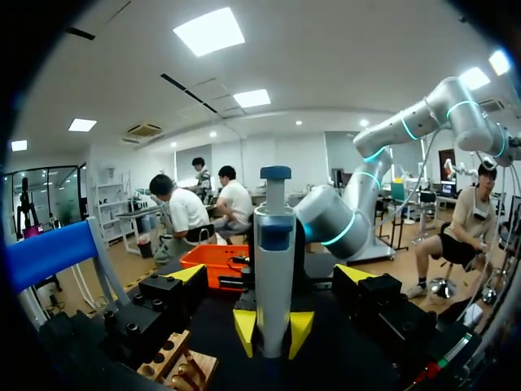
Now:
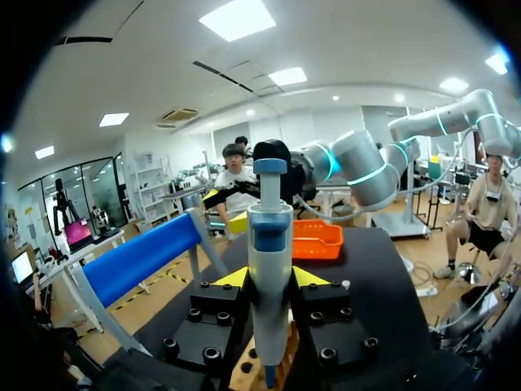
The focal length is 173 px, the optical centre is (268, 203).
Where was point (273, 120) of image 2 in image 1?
[235, 143]
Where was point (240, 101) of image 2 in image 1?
[204, 121]
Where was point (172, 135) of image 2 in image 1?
[136, 151]
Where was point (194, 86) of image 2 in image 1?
[159, 101]
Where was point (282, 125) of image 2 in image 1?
[244, 150]
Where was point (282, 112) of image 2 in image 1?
[244, 135]
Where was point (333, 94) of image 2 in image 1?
[296, 118]
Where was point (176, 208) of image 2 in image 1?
[132, 229]
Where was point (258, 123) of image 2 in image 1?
[220, 146]
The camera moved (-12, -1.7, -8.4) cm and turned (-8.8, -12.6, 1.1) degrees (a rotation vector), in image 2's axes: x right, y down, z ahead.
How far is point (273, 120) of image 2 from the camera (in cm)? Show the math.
Same point in image 1: (235, 143)
Lens distortion: too large to triangulate
Estimated depth ≈ 519.9 cm
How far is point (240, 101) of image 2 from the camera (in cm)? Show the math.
Same point in image 1: (204, 121)
Lens distortion: too large to triangulate
Estimated depth ≈ 357.8 cm
